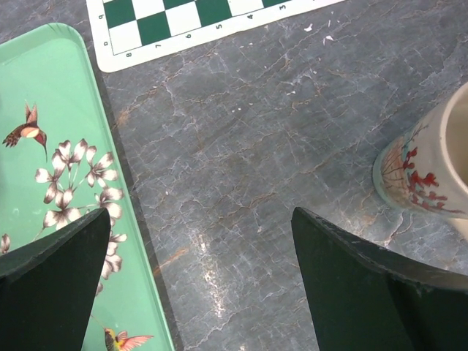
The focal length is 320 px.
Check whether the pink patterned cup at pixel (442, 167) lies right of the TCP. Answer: Yes.
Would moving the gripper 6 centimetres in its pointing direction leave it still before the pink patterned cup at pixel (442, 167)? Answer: No.
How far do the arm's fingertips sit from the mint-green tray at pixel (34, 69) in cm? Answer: 35.6
